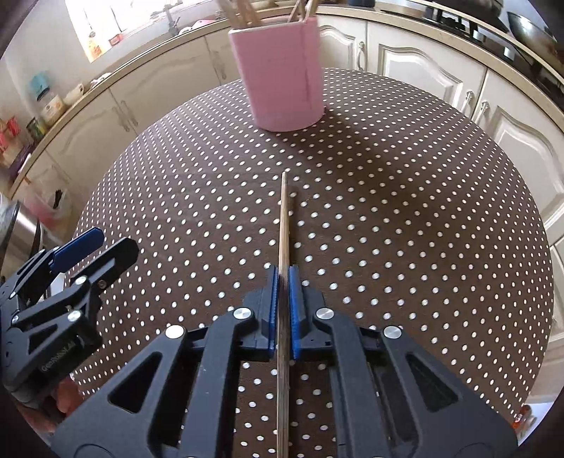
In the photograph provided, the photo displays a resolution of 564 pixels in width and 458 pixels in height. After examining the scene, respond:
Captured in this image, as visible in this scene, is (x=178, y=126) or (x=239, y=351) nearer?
(x=239, y=351)

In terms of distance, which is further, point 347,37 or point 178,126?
point 347,37

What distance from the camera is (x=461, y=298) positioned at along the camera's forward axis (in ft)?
0.334

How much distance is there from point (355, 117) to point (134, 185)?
0.264 metres

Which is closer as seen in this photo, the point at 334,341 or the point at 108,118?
the point at 334,341

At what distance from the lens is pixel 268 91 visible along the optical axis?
176 millimetres

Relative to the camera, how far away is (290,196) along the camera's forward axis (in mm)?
167

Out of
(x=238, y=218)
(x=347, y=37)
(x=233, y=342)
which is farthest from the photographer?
(x=347, y=37)

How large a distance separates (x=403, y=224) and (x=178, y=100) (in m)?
0.953

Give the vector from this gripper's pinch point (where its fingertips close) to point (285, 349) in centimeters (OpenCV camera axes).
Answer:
(0.0, 3.7, -2.5)

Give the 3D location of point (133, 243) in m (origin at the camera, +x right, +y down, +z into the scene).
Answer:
(-0.099, 0.018, 0.118)

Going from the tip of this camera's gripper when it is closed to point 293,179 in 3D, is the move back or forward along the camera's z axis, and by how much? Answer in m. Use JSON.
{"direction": "forward", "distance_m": 0.046}

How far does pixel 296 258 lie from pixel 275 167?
8.5 centimetres

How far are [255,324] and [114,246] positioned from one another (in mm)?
101

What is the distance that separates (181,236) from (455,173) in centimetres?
25.2

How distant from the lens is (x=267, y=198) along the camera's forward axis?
16.9 cm

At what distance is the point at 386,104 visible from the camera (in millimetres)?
222

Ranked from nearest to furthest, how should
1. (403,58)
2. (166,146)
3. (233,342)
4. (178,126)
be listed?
(233,342)
(166,146)
(178,126)
(403,58)

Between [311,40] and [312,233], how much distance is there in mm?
162

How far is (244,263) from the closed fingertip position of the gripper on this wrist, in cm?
3.1

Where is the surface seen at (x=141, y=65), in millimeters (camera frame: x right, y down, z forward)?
(-548, -585, 544)

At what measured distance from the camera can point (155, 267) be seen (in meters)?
0.150

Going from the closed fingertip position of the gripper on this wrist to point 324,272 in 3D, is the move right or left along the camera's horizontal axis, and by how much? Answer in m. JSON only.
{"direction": "right", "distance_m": 0.025}

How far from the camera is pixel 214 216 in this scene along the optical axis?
0.168 meters

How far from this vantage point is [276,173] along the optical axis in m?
0.181

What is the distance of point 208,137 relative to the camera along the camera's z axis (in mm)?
230

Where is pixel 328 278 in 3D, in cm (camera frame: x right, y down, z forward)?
(2.8, 3.8, 12.9)
